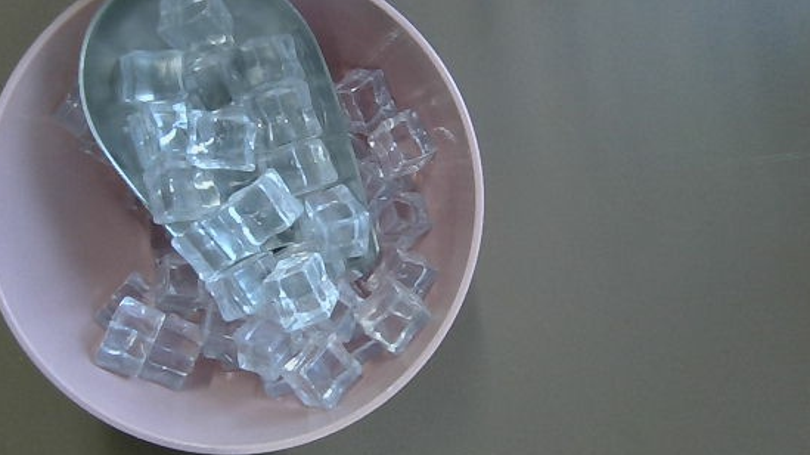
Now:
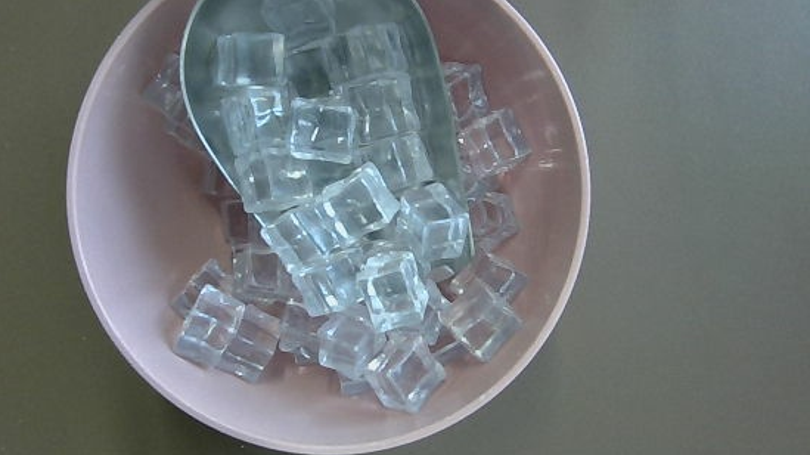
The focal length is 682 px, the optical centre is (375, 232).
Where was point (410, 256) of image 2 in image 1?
[317, 256]
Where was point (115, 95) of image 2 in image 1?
[23, 117]
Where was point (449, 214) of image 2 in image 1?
[351, 214]
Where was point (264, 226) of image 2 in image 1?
[175, 236]
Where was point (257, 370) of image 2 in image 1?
[180, 377]
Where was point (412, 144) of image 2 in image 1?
[315, 149]
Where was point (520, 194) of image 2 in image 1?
[431, 192]
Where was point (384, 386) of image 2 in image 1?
[302, 385]
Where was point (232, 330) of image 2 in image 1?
[150, 339]
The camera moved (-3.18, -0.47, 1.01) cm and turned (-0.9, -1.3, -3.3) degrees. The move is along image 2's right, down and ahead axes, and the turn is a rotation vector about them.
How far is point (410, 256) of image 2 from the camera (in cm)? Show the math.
In image 1: (317, 256)
Lens distortion: small
Corrected for the turn = (317, 256) rotated by (0.9, 1.3, 3.3) degrees = (332, 242)
Shift in x = 332 - 410 = -78 px
Pixels from centre = 332 - 375 = -43 px
Depth = (focal length * move right - pixels from centre * move ahead) / shift = (682 * (-3.18) - (-43) * 1.01) / (-78) = (-2168.76 - (-43.43)) / (-78) = -2125.33 / (-78) = 27.2 cm
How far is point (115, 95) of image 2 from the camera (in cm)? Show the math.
In image 1: (23, 117)
Lens distortion: small
Corrected for the turn = (23, 117) rotated by (0.9, 1.3, 3.3) degrees = (49, 88)
Shift in x = 49 - 115 = -66 px
Pixels from centre = 49 - 375 = -326 px
Depth = (focal length * move right - pixels from centre * move ahead) / shift = (682 * (-3.18) - (-326) * 1.01) / (-66) = (-2168.76 - (-329.26)) / (-66) = -1839.5 / (-66) = 27.9 cm
